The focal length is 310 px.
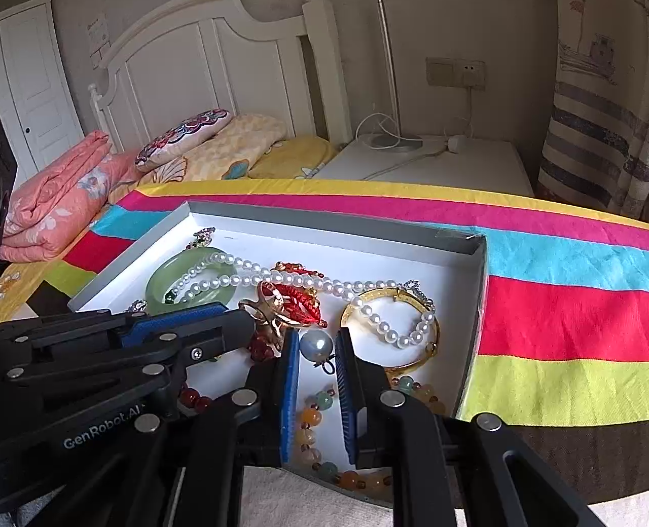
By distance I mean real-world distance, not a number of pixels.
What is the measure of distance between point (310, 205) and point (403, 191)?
0.326 ft

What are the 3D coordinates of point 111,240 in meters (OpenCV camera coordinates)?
(-0.289, -0.031, 0.353)

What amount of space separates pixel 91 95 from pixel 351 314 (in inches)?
81.92

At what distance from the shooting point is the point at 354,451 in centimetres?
6.9

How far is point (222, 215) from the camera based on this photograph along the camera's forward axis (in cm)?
29.7

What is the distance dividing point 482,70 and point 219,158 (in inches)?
31.99

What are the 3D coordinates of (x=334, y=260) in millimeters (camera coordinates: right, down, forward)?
(8, -2, 239)

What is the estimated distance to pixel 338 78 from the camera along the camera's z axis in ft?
2.779

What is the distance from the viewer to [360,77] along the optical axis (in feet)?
2.817

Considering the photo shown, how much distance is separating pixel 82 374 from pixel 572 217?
37.5 cm

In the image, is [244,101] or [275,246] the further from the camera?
[244,101]

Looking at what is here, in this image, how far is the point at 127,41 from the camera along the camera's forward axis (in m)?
0.973

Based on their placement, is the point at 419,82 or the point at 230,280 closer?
the point at 230,280

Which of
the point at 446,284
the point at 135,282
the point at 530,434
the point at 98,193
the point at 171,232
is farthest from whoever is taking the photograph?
the point at 98,193

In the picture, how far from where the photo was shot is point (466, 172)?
0.646 meters

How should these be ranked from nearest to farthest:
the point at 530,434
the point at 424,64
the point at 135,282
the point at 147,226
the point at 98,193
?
the point at 530,434 → the point at 135,282 → the point at 147,226 → the point at 424,64 → the point at 98,193

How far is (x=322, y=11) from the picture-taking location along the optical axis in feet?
2.307

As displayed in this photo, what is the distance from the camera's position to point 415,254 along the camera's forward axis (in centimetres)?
22.0

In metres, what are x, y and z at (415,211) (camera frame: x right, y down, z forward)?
(0.086, -0.049, 0.284)

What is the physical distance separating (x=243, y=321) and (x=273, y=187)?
0.862 ft

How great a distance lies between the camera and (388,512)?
10.2cm

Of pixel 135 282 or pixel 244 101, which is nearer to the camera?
pixel 135 282

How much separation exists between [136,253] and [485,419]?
0.993ft
